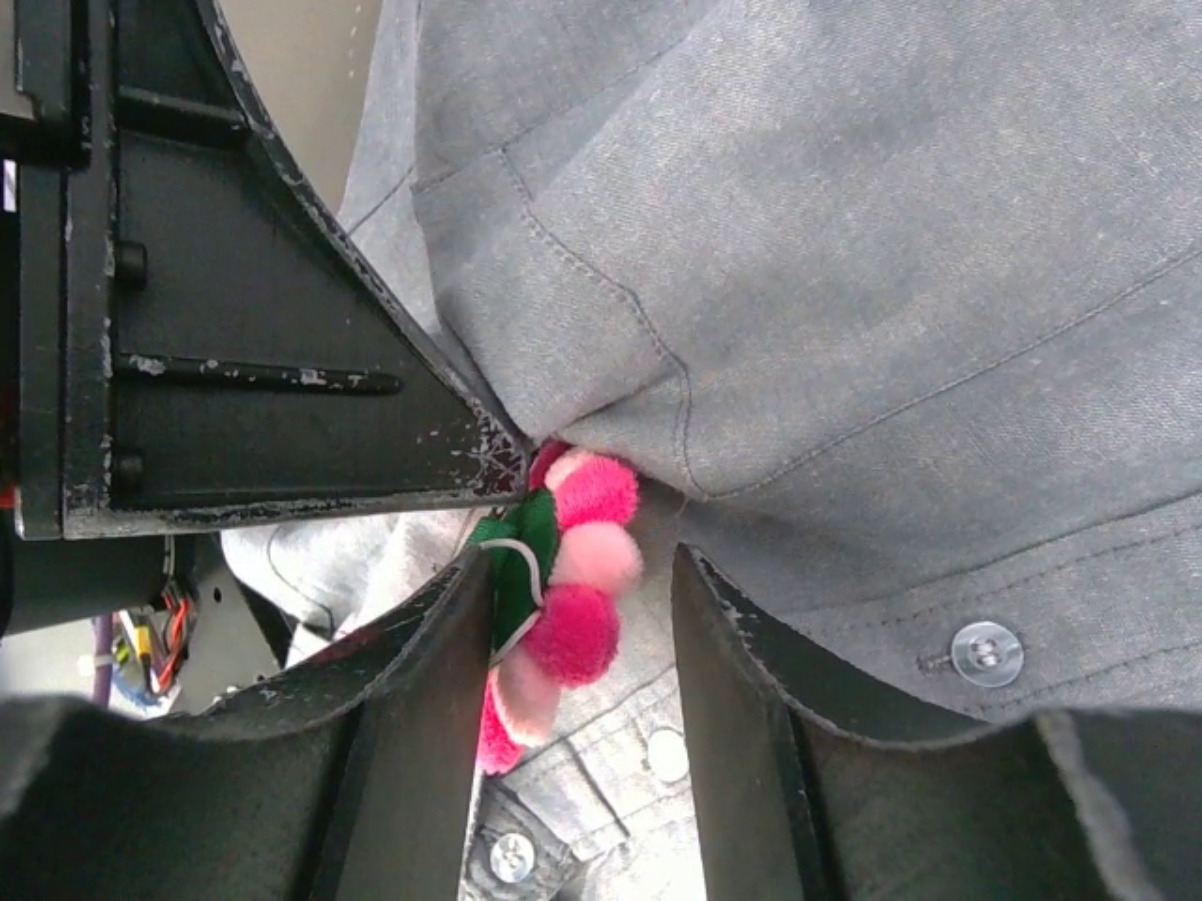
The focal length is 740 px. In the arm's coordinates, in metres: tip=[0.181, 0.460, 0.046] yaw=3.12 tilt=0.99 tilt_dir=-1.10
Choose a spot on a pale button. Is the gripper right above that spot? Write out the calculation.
Pale button: pixel (665, 749)
Where the gripper would land: (582, 556)
Gap right in the picture ≈ 0.001 m
Gap up in the picture ≈ -0.053 m
Picture right, in the arm's axes = (cos(yaw), sin(yaw)) = (cos(3.12), sin(3.12)) = (-1.000, 0.022)
Picture up, in the arm's axes = (-sin(yaw), cos(yaw)) = (-0.022, -1.000)
Move = gap right * picture right + gap up * picture up = 0.001 * (-1.000, 0.022) + (-0.053) * (-0.022, -1.000) = (0.000, 0.053) m
Target = tip + move = (0.181, 0.460) + (0.000, 0.053) = (0.181, 0.513) m
Length of the move = sqrt(0.000^2 + 0.053^2) = 0.053 m
Lined up (within 0.02 m)? 0.053 >= 0.02, so no
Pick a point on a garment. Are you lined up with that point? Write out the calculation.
Garment: pixel (849, 267)
Where the gripper would land: (582, 556)
Gap right in the picture ≈ 0.046 m
Gap up in the picture ≈ 0.057 m
Picture right, in the arm's axes = (cos(yaw), sin(yaw)) = (cos(3.12), sin(3.12)) = (-1.000, 0.022)
Picture up, in the arm's axes = (-sin(yaw), cos(yaw)) = (-0.022, -1.000)
Move = gap right * picture right + gap up * picture up = 0.046 * (-1.000, 0.022) + 0.057 * (-0.022, -1.000) = (-0.047, -0.056) m
Target = tip + move = (0.181, 0.460) + (-0.047, -0.056) = (0.134, 0.404) m
Length of the move = sqrt((-0.047)^2 + (-0.056)^2) = 0.073 m
Lined up (within 0.02 m)? 0.073 >= 0.02, so no
